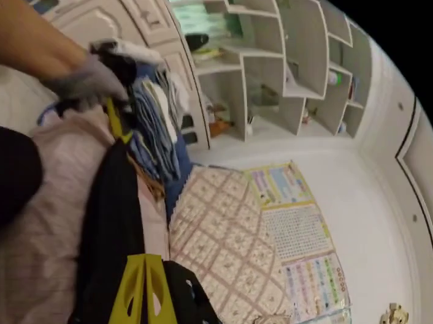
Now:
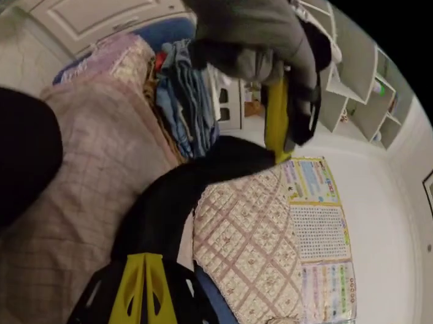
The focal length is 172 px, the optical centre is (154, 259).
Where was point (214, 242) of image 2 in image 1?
[188, 251]
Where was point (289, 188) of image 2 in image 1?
[262, 196]
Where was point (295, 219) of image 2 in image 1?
[271, 223]
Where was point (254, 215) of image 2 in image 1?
[225, 222]
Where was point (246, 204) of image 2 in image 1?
[217, 214]
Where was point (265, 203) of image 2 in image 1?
[235, 211]
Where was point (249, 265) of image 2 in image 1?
[225, 268]
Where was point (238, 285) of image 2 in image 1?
[217, 289]
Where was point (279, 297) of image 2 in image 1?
[262, 296]
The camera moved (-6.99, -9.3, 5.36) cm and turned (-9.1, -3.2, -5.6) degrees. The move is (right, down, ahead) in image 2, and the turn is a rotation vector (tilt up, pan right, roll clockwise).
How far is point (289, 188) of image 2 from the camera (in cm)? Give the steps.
Match in image 1: (262, 196)
Lens distortion: too large to triangulate
Depth ≈ 139.9 cm
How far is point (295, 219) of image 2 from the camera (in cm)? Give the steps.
Match in image 1: (271, 223)
Lens distortion: too large to triangulate
Depth ≈ 135.0 cm
